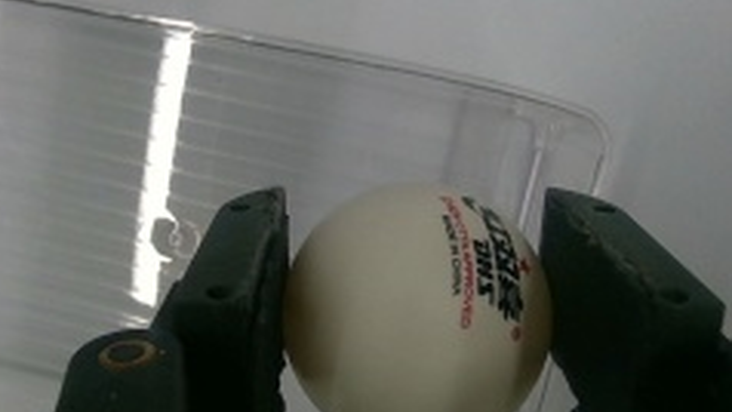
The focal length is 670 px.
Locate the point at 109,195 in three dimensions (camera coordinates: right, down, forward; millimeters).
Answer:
(-102, -4, 265)

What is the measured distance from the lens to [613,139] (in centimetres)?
24.5

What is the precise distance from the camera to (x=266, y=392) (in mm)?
79

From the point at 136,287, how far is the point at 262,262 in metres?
0.209

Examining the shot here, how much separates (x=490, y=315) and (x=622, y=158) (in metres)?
0.189

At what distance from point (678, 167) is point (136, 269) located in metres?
0.212

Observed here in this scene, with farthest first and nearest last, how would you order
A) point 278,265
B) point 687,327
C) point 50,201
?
1. point 50,201
2. point 278,265
3. point 687,327

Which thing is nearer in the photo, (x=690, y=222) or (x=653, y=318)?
(x=653, y=318)

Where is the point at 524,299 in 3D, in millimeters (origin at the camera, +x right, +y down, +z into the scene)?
(19, 11, 81)

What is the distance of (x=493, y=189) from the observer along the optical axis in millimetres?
251

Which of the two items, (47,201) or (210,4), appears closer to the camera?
(210,4)

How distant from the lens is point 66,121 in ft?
0.854

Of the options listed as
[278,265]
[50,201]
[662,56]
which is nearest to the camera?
[278,265]

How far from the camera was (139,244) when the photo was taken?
0.268 metres

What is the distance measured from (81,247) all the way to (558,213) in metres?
0.230

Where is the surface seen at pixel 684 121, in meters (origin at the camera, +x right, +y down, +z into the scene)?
(0.114, -0.030, 0.240)

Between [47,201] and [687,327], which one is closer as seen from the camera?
[687,327]

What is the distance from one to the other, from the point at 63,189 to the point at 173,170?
0.048 m

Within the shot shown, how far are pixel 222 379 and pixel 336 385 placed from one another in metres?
0.015

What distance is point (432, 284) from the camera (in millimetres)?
77

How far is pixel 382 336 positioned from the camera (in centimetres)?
7.6

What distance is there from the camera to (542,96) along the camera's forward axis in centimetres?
24.3

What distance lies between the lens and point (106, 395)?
0.197ft
